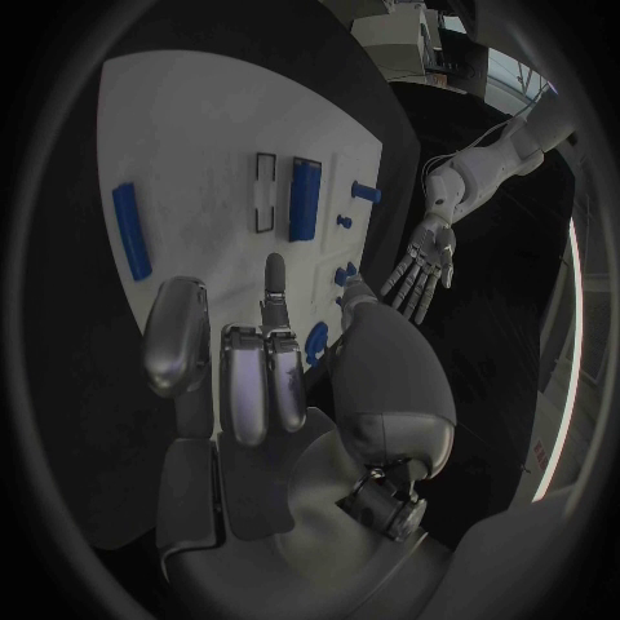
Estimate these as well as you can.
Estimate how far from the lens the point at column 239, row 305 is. 6.7 inches
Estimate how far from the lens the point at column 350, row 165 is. 8.4 inches
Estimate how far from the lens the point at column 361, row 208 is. 11.0 inches
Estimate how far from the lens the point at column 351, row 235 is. 11.3 inches
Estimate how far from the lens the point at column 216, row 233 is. 5.0 inches
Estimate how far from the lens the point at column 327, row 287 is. 11.6 inches
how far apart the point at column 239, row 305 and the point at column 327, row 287 6.4 inches
